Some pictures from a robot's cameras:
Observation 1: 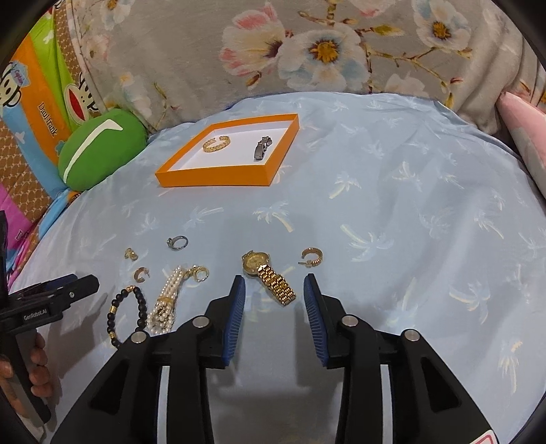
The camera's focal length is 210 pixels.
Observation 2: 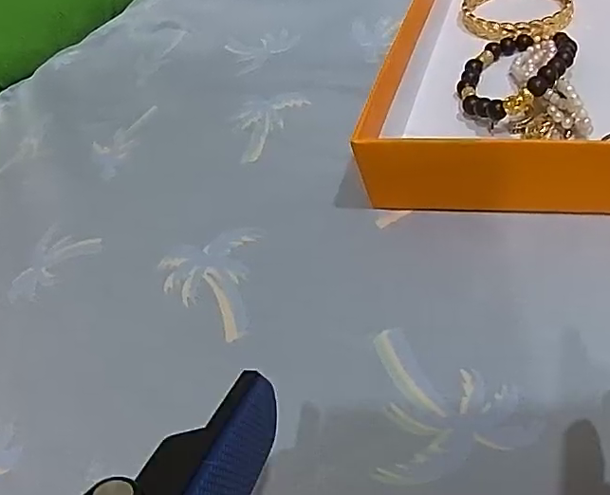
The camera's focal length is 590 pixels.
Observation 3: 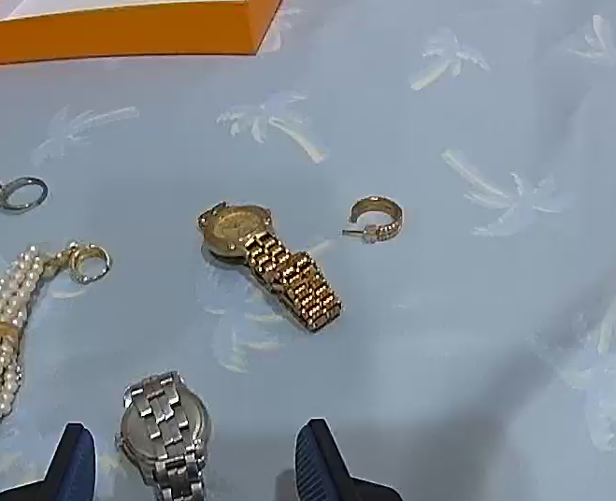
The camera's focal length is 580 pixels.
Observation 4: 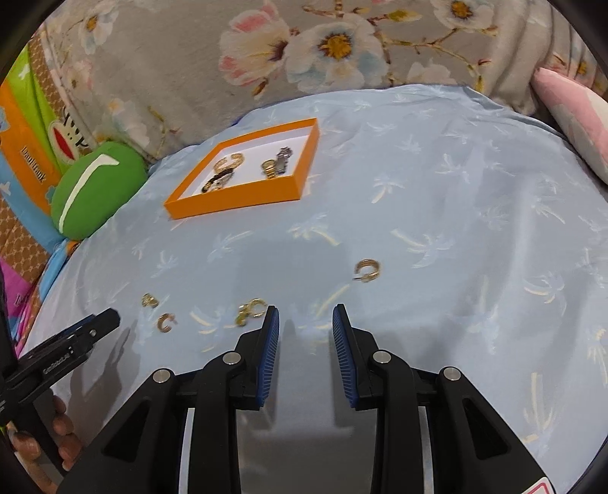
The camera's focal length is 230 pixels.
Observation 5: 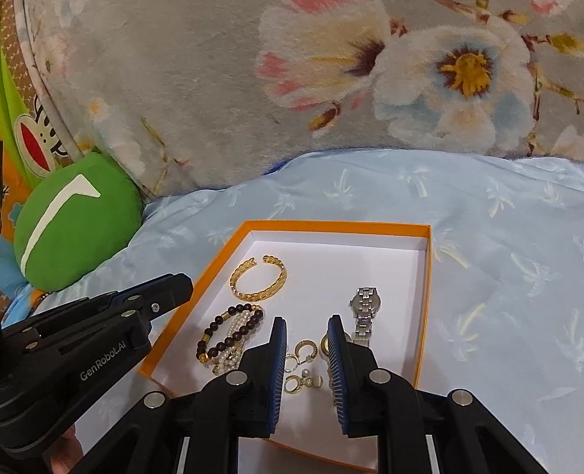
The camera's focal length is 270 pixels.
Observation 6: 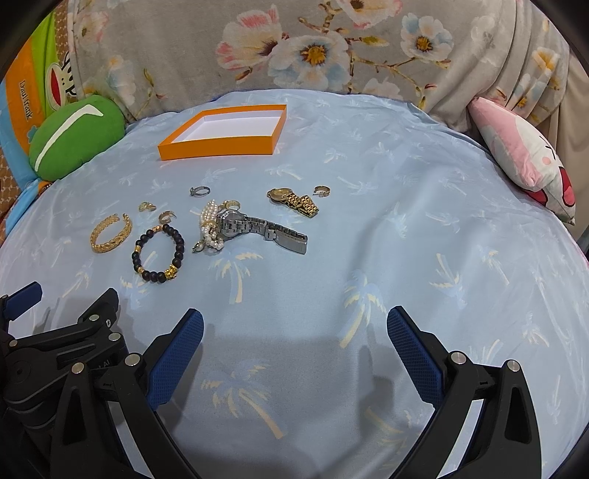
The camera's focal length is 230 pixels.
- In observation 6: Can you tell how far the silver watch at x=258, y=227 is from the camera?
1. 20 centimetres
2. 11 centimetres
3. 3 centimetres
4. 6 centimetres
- 1.
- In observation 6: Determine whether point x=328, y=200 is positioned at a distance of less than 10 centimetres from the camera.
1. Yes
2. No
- 2.
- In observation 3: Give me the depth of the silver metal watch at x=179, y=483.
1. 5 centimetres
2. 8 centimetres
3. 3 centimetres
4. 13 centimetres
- 4.
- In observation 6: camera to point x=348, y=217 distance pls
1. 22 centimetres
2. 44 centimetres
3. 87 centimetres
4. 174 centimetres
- 1.
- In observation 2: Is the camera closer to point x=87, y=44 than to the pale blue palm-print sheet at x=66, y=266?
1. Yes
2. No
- 2.
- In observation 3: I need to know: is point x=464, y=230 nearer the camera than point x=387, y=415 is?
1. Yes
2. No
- 2.
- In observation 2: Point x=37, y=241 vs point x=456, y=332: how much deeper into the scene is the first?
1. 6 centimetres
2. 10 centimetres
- 2.
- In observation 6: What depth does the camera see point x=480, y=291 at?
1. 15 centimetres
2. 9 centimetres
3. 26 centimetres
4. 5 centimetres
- 1.
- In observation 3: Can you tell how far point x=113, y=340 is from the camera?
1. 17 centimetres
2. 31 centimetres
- 1.
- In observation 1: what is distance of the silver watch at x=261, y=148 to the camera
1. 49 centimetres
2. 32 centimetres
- 2.
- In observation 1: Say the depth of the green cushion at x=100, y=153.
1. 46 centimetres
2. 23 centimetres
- 1.
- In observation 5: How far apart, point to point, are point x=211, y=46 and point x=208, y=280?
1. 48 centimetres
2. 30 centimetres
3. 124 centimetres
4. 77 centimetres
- 2.
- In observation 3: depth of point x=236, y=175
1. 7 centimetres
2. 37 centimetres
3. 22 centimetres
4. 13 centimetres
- 3.
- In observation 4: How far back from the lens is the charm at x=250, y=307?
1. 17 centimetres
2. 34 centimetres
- 1.
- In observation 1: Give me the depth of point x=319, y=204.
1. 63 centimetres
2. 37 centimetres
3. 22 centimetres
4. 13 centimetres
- 3.
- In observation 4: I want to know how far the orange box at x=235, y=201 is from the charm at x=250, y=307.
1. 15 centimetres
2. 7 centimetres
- 1.
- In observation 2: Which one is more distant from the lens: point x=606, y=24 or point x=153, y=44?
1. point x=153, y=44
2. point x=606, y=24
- 1.
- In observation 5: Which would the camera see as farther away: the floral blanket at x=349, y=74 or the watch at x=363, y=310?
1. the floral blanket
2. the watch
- 1.
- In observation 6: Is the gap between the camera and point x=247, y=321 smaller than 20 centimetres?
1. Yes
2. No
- 1.
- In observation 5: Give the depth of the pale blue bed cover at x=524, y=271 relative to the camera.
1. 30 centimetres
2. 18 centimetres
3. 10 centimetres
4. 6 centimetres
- 2.
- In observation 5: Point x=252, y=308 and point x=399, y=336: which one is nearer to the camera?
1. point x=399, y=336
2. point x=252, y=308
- 1.
